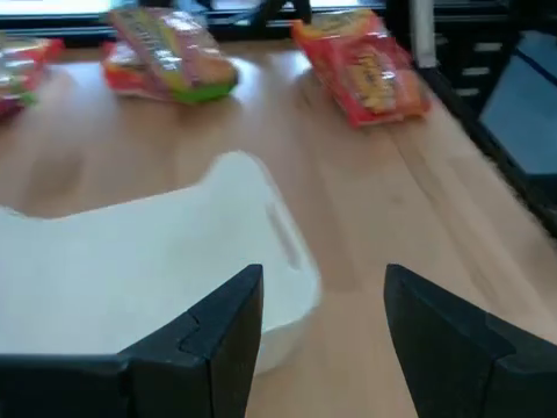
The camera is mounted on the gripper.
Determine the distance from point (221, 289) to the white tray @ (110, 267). about 248 millimetres
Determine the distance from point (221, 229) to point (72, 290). about 124 millimetres
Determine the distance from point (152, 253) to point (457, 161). about 327 millimetres
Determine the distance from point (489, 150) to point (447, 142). about 46 millimetres
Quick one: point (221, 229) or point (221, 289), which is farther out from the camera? point (221, 229)
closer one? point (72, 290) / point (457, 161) point (72, 290)
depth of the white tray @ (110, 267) about 302 millimetres
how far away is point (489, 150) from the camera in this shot about 417 millimetres
